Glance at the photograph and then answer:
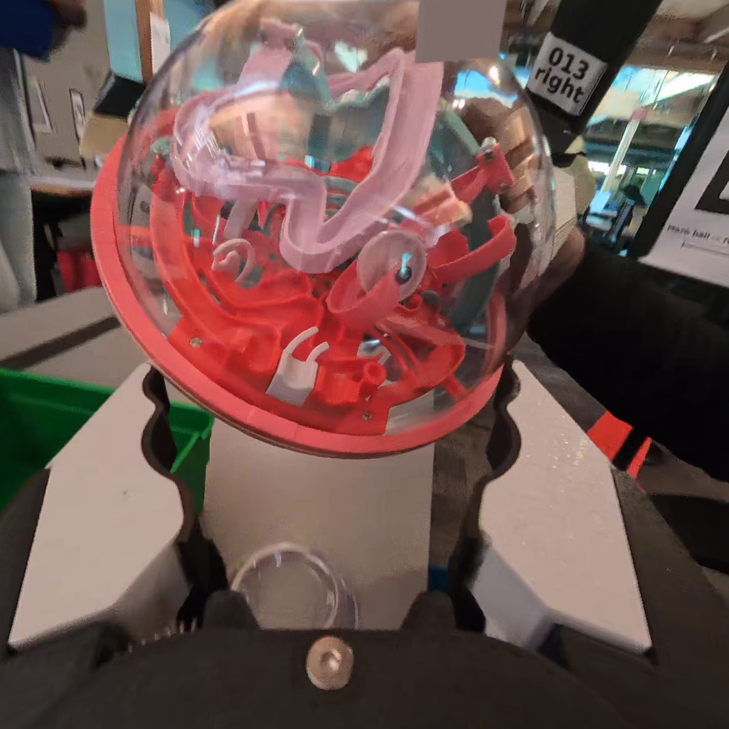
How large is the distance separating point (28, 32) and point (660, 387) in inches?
36.48

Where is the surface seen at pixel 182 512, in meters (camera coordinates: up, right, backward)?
(-0.028, -0.034, -0.069)

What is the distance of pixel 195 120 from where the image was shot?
0.101 metres

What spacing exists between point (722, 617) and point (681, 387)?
0.341m

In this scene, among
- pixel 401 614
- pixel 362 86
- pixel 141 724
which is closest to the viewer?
pixel 141 724

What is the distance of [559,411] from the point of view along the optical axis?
0.104 m

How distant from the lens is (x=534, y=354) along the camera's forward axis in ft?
9.369

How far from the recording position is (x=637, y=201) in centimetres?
405.1

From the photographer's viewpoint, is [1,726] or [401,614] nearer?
[1,726]

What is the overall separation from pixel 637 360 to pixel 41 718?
1.285ft

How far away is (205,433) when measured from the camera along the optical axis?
1.005 ft

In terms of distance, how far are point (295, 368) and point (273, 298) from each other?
1.8cm

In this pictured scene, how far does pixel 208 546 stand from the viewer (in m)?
0.317

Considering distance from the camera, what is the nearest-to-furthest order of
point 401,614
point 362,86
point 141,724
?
point 141,724 → point 362,86 → point 401,614

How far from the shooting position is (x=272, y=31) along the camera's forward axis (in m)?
0.107

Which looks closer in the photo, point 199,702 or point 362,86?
point 199,702

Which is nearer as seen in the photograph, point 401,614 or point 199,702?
point 199,702

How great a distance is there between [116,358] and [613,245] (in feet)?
14.205

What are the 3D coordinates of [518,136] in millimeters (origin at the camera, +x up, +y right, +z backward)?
(64, 42, -119)

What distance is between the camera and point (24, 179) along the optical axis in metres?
1.051

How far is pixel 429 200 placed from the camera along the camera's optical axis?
0.105 meters

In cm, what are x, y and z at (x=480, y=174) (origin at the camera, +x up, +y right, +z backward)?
(5.0, 3.0, -11.3)

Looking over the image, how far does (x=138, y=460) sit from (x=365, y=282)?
0.220 ft
